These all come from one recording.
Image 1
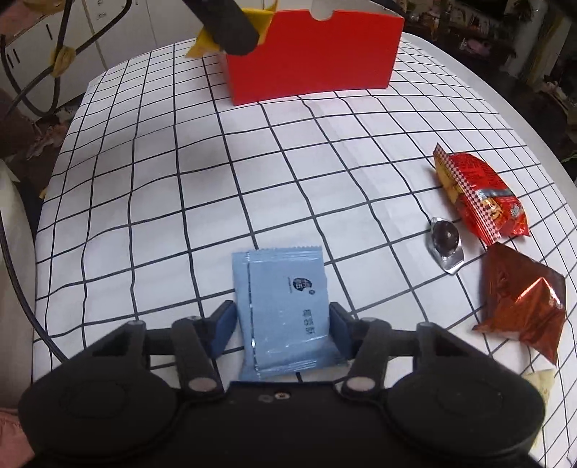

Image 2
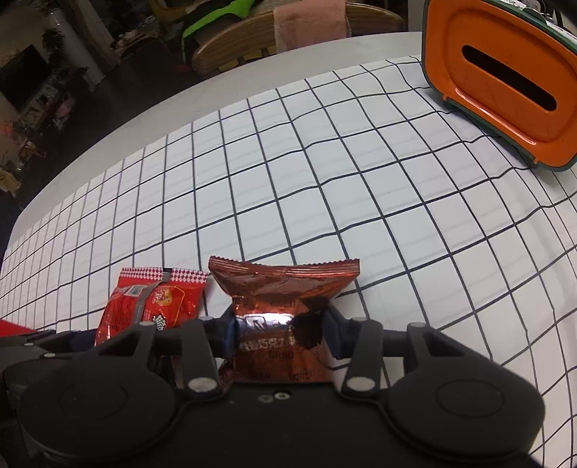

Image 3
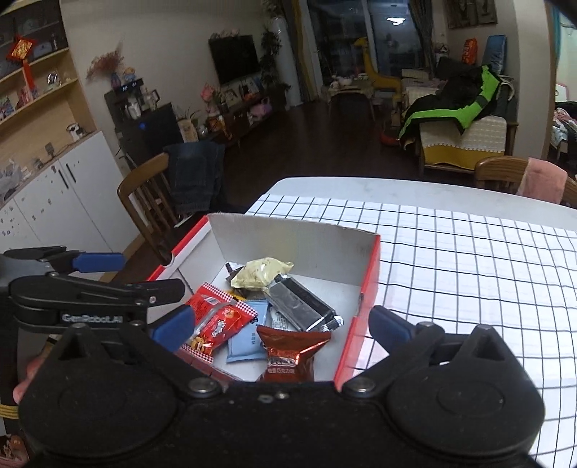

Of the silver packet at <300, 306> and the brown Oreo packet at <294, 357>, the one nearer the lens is the brown Oreo packet.
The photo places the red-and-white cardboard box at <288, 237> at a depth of 0.386 m.
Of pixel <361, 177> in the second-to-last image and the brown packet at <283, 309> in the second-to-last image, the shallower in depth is the brown packet at <283, 309> in the second-to-last image.
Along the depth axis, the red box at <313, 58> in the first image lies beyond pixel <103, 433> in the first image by 0.202 m.
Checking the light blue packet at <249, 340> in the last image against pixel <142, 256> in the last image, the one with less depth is the light blue packet at <249, 340> in the last image.
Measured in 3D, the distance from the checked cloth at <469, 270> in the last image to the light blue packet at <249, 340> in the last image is 0.355 m.
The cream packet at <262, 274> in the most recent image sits 0.367 m from the camera.
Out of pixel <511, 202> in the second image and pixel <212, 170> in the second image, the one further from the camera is pixel <212, 170> in the second image.
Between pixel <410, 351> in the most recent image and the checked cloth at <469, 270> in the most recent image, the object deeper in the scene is the checked cloth at <469, 270> in the most recent image.
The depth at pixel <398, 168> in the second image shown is 0.213 m.
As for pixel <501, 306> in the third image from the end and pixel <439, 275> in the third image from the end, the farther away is pixel <439, 275> in the third image from the end.
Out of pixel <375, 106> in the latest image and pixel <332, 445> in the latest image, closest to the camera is pixel <332, 445> in the latest image.
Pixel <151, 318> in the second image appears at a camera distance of 0.169 m.
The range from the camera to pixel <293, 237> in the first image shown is 0.192 m.
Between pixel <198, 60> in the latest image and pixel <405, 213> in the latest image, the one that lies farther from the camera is pixel <198, 60> in the latest image.
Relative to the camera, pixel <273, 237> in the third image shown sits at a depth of 0.400 m.
